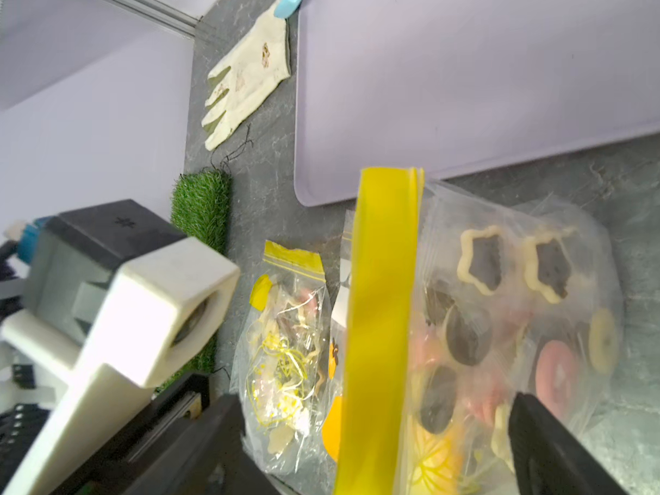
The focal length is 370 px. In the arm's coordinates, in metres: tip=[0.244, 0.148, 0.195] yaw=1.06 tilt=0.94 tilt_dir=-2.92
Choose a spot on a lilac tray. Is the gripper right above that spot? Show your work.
Lilac tray: pixel (517, 27)
Where the gripper would land: (374, 418)
Error right in the image ≈ -0.021 m, after correcting for the viewing angle (in raw pixels, the point is right of the landing spot)
Error up in the image ≈ 0.209 m
Image right, in the arm's axes = (cos(yaw), sin(yaw)) = (cos(1.06), sin(1.06)) = (0.489, 0.872)
Image up, in the arm's axes = (-sin(yaw), cos(yaw)) = (-0.872, 0.489)
Move = error right * image right + error up * image up = -0.021 * (0.489, 0.872) + 0.209 * (-0.872, 0.489) = (-0.193, 0.084) m
Goal = tip + move = (0.244, 0.148) + (-0.193, 0.084) = (0.051, 0.232) m
Distance to move = sqrt((-0.193)^2 + 0.084^2) = 0.210 m
Lined up (within 0.02 m)? 0.210 >= 0.02, so no
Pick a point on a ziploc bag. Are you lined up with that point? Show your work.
Ziploc bag: pixel (281, 345)
Where the gripper would land: (374, 418)
Error right in the image ≈ -0.265 m
Error up in the image ≈ -0.027 m, after correcting for the viewing angle (in raw pixels, the point is above the landing spot)
Image right, in the arm's axes = (cos(yaw), sin(yaw)) = (cos(1.06), sin(1.06)) = (0.489, 0.872)
Image up, in the arm's axes = (-sin(yaw), cos(yaw)) = (-0.872, 0.489)
Move = error right * image right + error up * image up = -0.265 * (0.489, 0.872) + (-0.027) * (-0.872, 0.489) = (-0.106, -0.244) m
Goal = tip + move = (0.244, 0.148) + (-0.106, -0.244) = (0.138, -0.096) m
Distance to move = sqrt((-0.106)^2 + (-0.244)^2) = 0.266 m
Lined up (within 0.02 m)? 0.266 >= 0.02, so no
